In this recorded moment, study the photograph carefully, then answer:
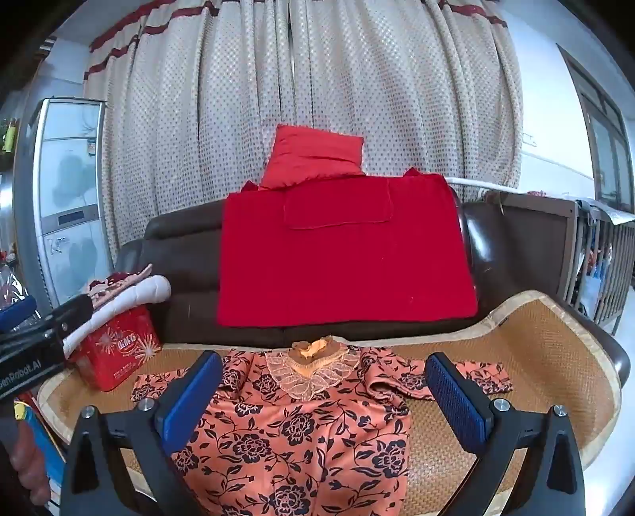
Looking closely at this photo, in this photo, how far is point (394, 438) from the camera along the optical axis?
338 millimetres

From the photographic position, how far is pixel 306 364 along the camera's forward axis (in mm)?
598

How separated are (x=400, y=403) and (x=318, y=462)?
0.196 metres

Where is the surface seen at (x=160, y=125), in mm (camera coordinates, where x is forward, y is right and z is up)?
(923, -855, 817)

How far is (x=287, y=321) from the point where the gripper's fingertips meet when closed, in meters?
0.666

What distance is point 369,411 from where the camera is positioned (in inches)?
15.75

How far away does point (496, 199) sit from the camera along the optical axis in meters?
0.903

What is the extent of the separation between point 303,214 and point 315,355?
49.9 centimetres

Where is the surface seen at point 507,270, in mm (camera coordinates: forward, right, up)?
(739, 735, 20)

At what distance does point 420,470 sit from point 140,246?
137.1 cm

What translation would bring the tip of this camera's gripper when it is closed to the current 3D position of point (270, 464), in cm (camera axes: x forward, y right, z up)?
(19.3, -8.2, -28.9)

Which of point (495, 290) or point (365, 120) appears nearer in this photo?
point (495, 290)

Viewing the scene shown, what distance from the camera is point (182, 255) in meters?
0.906

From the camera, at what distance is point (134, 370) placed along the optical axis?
1.951ft

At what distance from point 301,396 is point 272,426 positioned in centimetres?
10.2

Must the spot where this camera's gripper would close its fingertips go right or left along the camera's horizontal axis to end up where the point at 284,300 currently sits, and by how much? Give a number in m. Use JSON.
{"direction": "left", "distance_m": 0.112}

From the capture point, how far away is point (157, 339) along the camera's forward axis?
73.8 centimetres

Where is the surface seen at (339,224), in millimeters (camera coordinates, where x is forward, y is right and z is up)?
(837, 75, 180)

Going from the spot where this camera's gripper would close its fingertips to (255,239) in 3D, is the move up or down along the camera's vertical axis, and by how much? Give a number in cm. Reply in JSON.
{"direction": "up", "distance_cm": 17.1}

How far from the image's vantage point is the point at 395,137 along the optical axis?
1022 mm

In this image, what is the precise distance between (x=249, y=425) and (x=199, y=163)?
1.147 metres

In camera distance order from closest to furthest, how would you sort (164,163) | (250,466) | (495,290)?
(250,466) → (495,290) → (164,163)

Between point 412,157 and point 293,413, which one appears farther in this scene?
point 412,157

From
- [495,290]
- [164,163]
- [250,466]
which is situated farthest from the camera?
[164,163]

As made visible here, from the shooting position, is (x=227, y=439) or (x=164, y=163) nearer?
(x=227, y=439)

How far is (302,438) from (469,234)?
90.4 centimetres

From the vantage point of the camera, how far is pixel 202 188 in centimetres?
105.7
